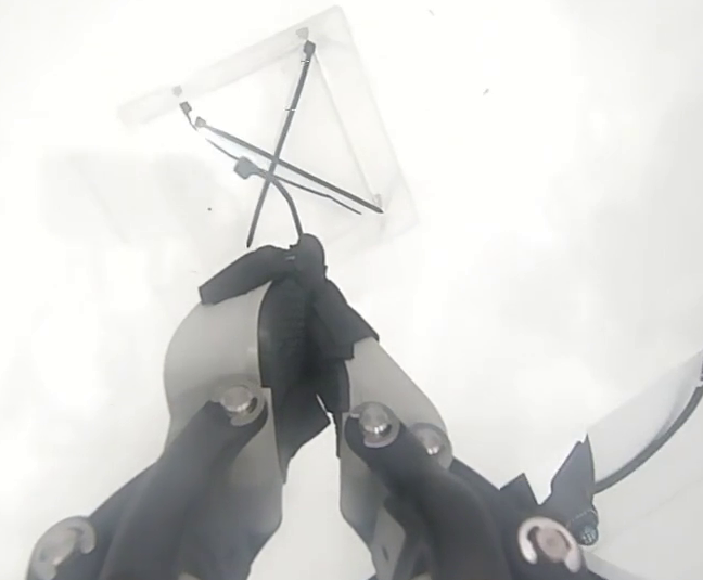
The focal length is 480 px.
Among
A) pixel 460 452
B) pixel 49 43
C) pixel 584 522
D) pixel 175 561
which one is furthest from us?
pixel 584 522

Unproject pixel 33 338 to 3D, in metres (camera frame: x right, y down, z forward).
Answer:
(-0.147, 0.022, 0.211)

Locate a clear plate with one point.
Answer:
[358, 103]

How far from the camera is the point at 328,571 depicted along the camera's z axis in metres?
0.294

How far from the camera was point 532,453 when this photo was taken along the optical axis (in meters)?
0.322

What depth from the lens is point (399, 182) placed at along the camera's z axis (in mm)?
250

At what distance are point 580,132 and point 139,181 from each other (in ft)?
0.761

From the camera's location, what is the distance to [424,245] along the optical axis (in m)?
0.263

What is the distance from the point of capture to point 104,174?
0.205 m

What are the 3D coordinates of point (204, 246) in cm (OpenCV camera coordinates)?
(-7.1, -2.1, 22.5)

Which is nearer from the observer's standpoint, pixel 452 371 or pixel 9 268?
pixel 9 268

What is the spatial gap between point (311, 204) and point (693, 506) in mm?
1670

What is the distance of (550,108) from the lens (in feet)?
0.876

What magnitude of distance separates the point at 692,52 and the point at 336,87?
20.7cm

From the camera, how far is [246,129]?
220 mm

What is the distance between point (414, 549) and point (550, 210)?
245 millimetres

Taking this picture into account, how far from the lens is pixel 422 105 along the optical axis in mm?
244

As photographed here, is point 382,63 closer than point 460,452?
Yes

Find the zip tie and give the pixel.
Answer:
(294,100)
